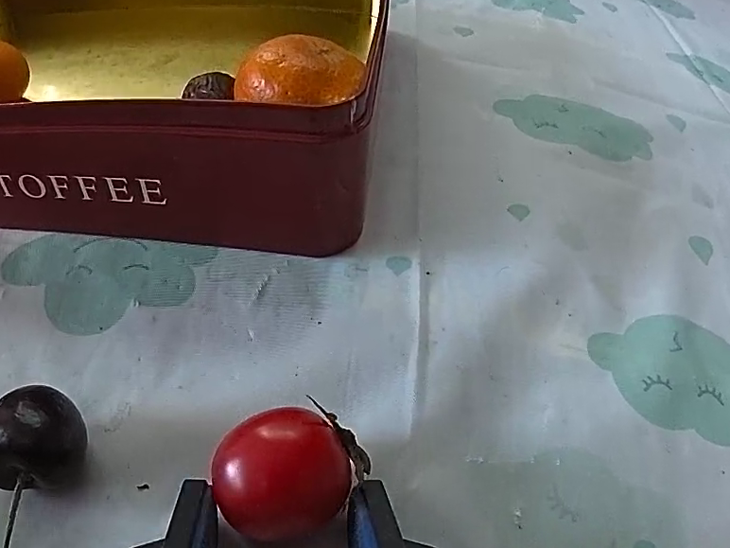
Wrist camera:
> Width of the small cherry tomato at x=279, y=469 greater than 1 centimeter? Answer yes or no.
Yes.
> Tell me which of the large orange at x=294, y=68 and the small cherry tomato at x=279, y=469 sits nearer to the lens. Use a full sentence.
Of the large orange at x=294, y=68 and the small cherry tomato at x=279, y=469, the camera is closer to the small cherry tomato.
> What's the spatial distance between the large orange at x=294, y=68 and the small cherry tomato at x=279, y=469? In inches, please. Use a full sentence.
The 3D distance between the large orange at x=294, y=68 and the small cherry tomato at x=279, y=469 comes to 4.3 inches.
